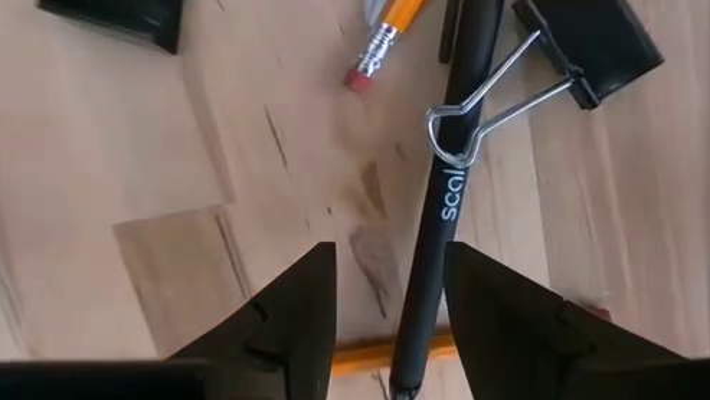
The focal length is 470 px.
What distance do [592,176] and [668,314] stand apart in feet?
0.16

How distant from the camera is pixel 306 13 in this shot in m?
0.12

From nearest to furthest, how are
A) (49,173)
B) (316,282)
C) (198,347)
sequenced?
(198,347)
(316,282)
(49,173)

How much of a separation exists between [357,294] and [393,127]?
0.173ft

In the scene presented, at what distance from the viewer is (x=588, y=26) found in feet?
0.36

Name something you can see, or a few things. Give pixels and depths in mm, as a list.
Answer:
- pen (450,193): 124 mm

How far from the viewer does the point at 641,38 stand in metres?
0.11

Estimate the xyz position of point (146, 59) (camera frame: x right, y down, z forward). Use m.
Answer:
(-0.060, -0.040, 0.131)

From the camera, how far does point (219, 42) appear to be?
0.13 meters

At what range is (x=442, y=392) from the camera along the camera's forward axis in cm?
15.3

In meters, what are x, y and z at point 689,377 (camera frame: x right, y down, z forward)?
(0.028, 0.015, 0.040)

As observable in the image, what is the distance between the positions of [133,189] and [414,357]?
99 millimetres

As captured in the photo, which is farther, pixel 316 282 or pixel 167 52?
pixel 167 52

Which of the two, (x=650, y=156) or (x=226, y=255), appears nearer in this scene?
(x=650, y=156)

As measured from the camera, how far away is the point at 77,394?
0.115 ft

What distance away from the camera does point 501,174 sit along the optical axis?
0.13m

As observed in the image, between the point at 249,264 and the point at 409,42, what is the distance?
8.2cm

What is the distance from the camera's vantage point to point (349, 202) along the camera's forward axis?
13.8 centimetres
